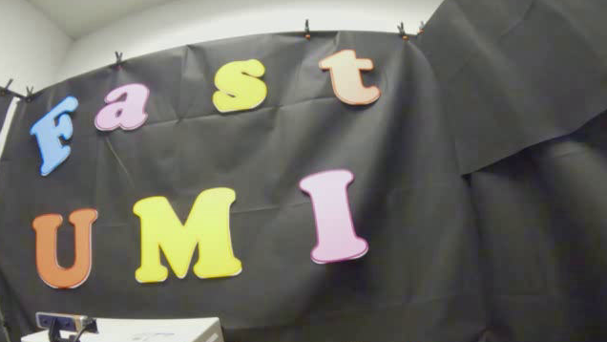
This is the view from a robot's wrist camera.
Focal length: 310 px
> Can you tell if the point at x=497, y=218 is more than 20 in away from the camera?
yes
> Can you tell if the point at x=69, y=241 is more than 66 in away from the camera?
no
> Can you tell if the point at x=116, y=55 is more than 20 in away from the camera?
yes
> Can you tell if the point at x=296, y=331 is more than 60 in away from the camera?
no
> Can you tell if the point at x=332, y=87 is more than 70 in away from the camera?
no
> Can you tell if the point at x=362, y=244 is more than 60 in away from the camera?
no
